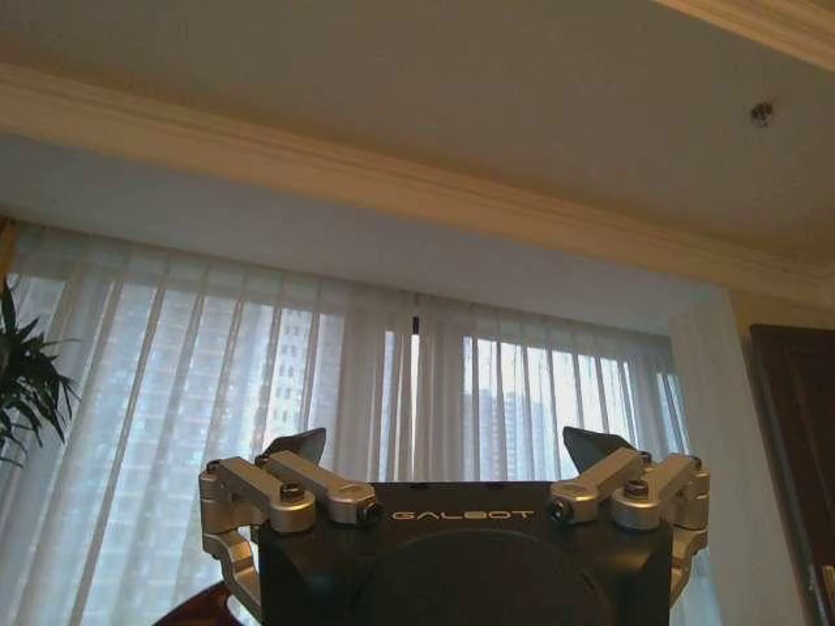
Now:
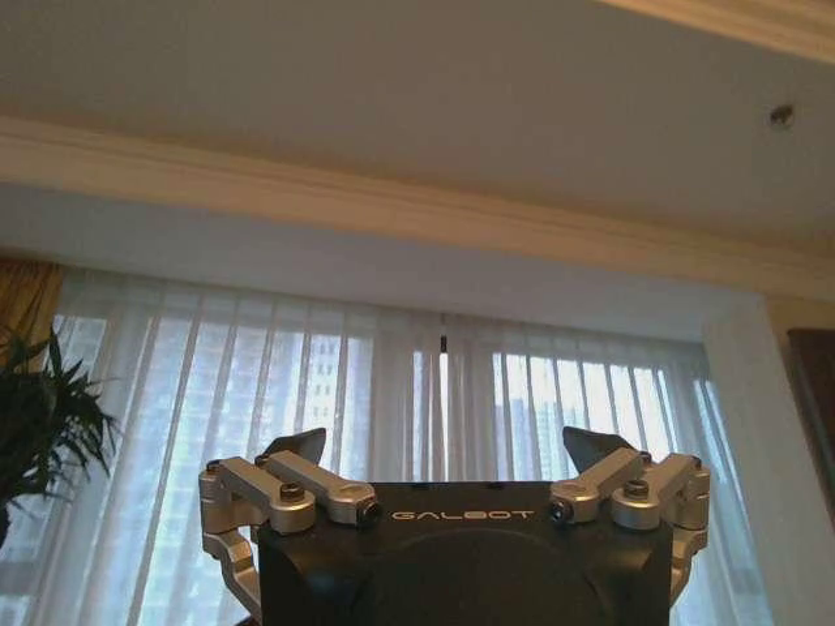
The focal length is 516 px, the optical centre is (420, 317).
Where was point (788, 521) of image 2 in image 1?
[741, 510]
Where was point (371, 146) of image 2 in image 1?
[354, 116]
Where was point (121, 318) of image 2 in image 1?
[81, 282]
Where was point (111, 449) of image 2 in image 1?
[67, 413]
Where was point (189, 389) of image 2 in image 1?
[151, 362]
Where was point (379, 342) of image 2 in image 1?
[350, 320]
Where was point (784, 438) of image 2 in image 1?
[742, 431]
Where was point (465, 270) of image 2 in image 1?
[442, 251]
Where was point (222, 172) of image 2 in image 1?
[196, 133]
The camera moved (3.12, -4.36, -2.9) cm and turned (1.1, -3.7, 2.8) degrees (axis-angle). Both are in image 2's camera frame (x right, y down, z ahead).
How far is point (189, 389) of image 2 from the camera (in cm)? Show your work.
Same point in image 1: (151, 362)
Lens distortion: small
Corrected for the turn = (151, 362) rotated by (-1.1, 3.7, -2.8) degrees = (194, 382)
Parallax in y = 382 - 389 = -7 px, too small to triangulate
Depth by eye ≈ 248.4 cm
